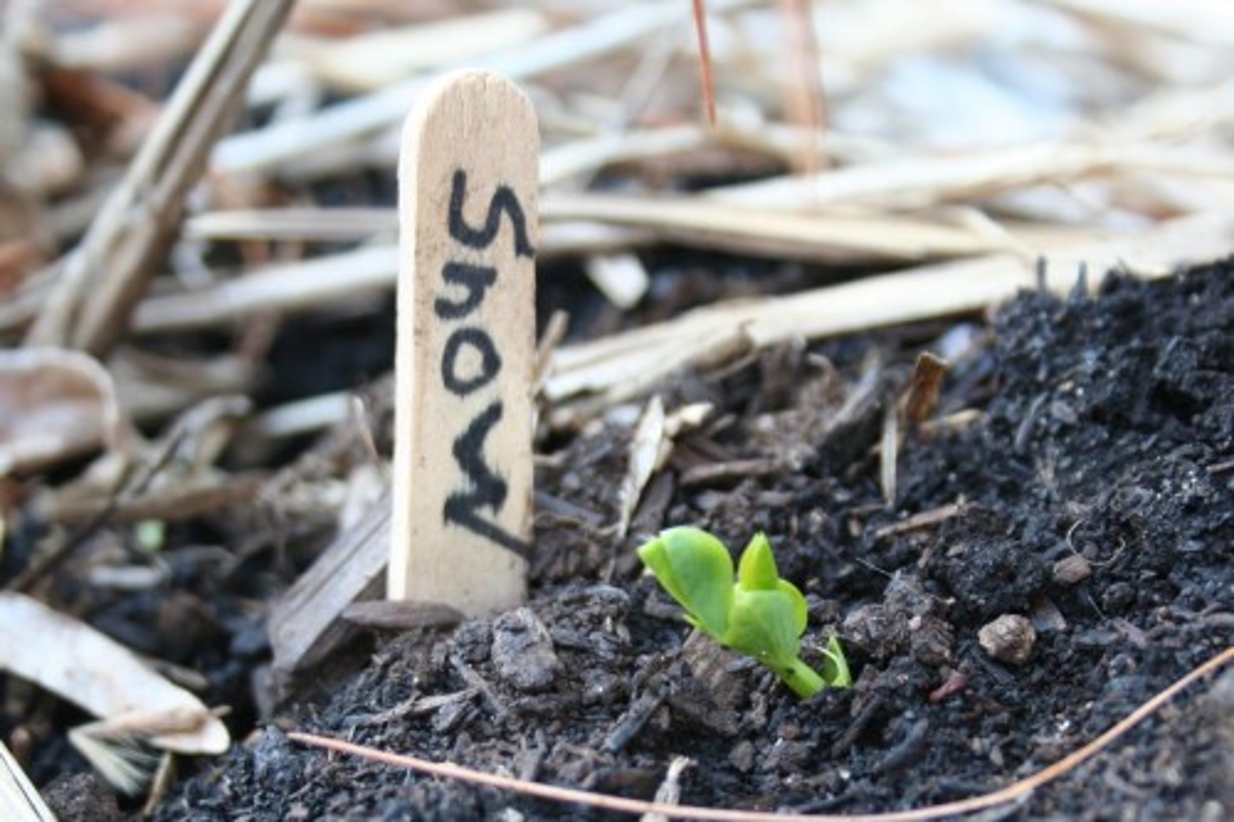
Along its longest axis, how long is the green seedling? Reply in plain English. The real-world length of the green seedling comes to approximately 1.7 centimetres.
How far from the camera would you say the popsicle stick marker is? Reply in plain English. The popsicle stick marker is at a depth of 18.9 centimetres.
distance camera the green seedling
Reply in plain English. Looking through the camera, the green seedling is about 17.3 centimetres away.
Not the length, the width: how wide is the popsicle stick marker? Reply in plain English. The popsicle stick marker has a width of 1.0 centimetres.
